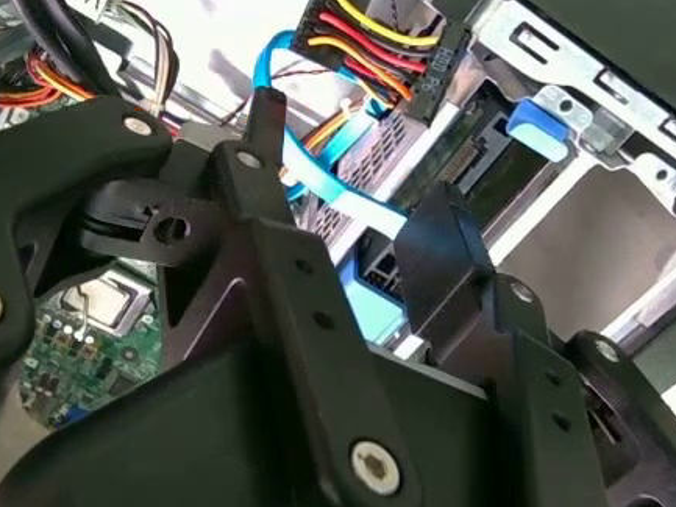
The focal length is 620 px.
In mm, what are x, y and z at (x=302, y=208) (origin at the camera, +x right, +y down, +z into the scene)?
(-16, -21, 278)

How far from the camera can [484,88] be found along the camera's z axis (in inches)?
6.89

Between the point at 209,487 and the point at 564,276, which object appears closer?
the point at 209,487

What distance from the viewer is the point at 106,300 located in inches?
14.54

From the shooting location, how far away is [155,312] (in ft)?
1.25

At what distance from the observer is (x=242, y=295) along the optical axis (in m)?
0.09

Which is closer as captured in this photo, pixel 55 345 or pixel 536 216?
pixel 536 216

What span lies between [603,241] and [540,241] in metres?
0.04

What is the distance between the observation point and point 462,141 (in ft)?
0.59

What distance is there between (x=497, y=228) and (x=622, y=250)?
2.82 inches

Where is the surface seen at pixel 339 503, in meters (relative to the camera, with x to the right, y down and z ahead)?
(0.000, 0.024, 0.061)

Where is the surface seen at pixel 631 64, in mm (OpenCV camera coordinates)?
(67, -43, 141)

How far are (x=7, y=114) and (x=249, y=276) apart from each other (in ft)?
0.93

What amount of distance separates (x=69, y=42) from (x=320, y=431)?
0.19 m

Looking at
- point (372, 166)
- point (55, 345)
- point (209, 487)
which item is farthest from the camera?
point (55, 345)

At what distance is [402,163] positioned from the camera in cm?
18.4

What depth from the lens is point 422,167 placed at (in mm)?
184

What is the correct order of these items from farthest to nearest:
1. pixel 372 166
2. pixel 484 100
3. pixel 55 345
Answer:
pixel 55 345 → pixel 372 166 → pixel 484 100

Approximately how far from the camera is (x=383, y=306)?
0.653ft

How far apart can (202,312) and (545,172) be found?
0.12m

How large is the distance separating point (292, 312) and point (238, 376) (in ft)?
0.03

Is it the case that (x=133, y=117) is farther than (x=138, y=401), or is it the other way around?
(x=133, y=117)

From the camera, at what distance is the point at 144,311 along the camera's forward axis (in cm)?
37.8
